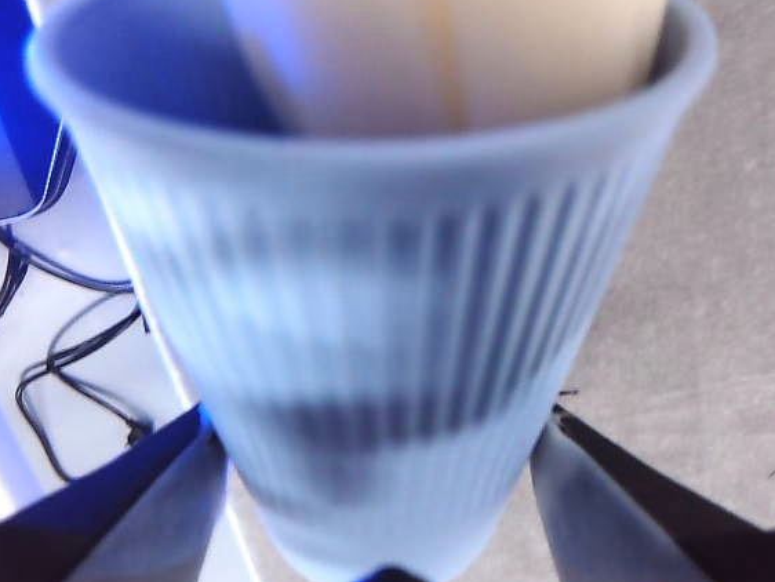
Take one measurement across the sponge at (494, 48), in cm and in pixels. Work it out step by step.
Real size ~ 6.4 cm
Edges: (243, 48), (654, 48)
Size in pixels = 654 - 243 = 411 px
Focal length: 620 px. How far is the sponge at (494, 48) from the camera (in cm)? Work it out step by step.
Distance from the camera = focal length * real size / size in pixels = 620 * 6.4 / 411 = 9.7 cm
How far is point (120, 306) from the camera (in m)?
1.022
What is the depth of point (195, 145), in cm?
6.6
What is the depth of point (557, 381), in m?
0.100
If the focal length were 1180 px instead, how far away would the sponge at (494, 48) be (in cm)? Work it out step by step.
Distance from the camera = focal length * real size / size in pixels = 1180 * 6.4 / 411 = 18.4 cm
